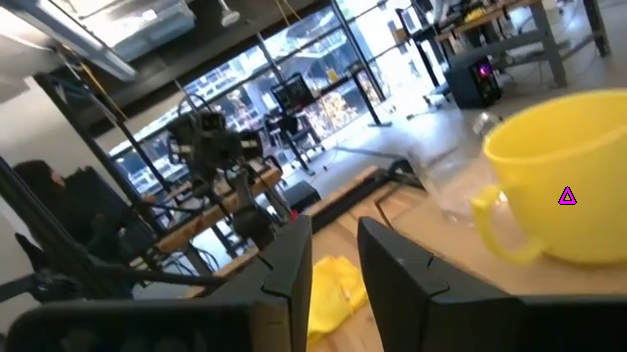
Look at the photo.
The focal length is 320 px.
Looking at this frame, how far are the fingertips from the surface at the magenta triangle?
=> 15.5cm.
